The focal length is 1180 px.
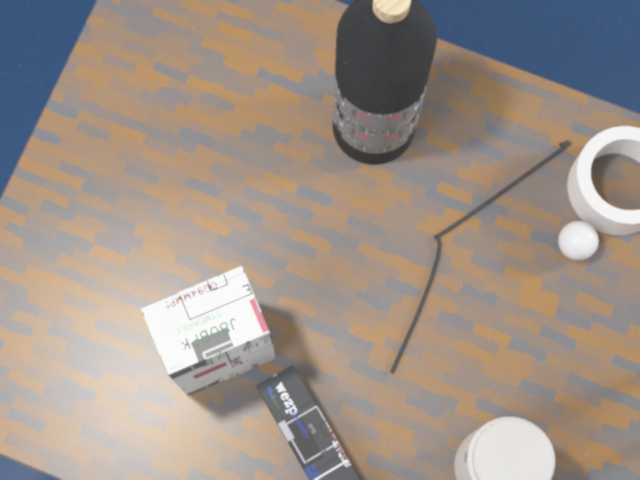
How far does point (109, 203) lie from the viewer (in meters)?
1.237

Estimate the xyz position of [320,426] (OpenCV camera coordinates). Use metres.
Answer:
(0.000, 0.180, 1.142)

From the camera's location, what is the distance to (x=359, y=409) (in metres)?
1.187

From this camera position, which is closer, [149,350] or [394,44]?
[394,44]

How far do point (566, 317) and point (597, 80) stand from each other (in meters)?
0.899

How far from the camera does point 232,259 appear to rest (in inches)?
48.14

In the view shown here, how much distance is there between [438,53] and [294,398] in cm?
40.7

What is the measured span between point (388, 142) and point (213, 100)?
0.680 feet

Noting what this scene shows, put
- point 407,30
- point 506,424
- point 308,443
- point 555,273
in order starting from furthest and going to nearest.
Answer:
point 555,273, point 308,443, point 506,424, point 407,30

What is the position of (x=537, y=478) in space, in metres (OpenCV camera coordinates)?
(0.192, 0.210, 1.044)

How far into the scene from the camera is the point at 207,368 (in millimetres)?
1081

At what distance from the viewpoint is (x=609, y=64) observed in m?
2.015

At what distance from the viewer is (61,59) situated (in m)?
2.014

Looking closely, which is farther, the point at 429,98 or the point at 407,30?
the point at 429,98

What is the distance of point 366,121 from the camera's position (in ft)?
3.677

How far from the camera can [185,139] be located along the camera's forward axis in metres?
1.254

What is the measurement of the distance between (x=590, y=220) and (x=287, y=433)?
1.248 ft
